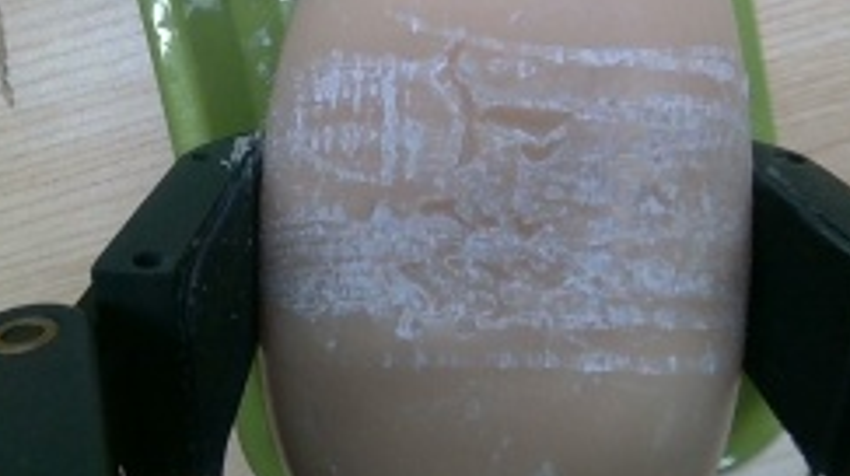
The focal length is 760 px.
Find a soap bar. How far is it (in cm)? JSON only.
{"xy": [505, 204], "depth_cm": 6.6}
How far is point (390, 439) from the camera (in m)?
0.071
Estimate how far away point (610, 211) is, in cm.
6.7
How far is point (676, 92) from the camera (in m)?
0.066
